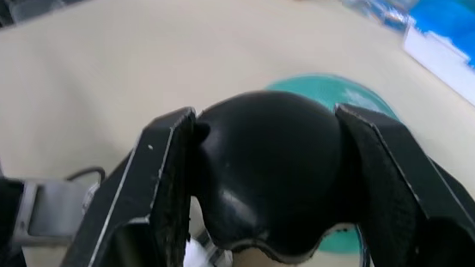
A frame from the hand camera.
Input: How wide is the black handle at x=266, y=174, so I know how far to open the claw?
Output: I'd estimate 0.040 m.
